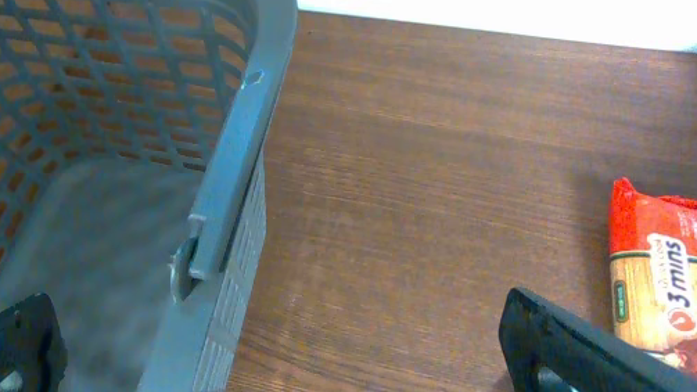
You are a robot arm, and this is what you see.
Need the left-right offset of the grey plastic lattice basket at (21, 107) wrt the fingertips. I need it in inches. 8.9 left
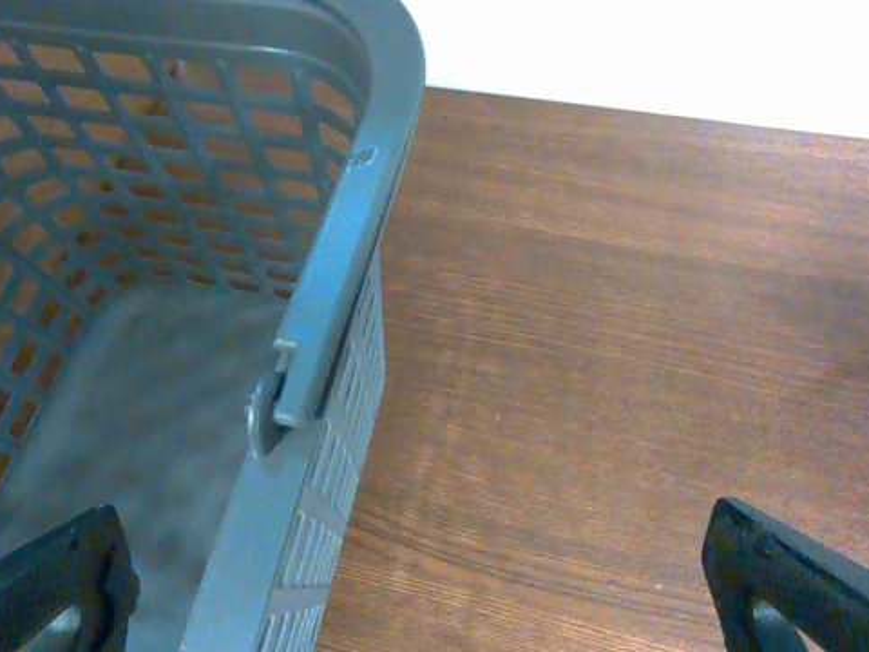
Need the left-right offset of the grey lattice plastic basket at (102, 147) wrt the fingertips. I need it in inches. 7.2 left
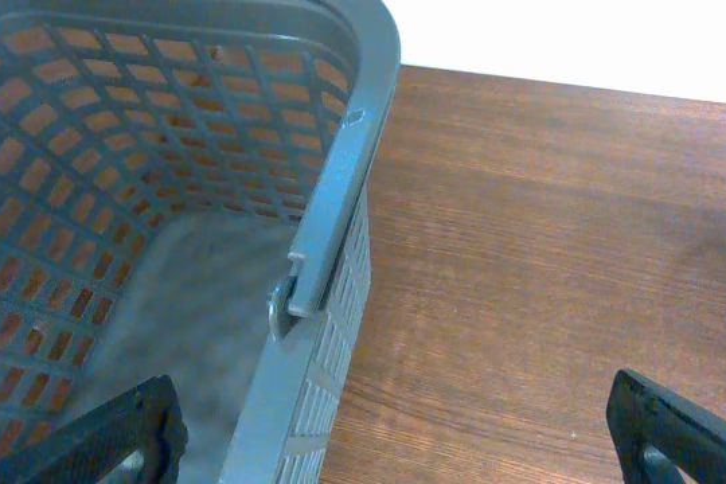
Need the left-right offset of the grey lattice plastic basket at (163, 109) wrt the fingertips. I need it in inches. 7.1 left
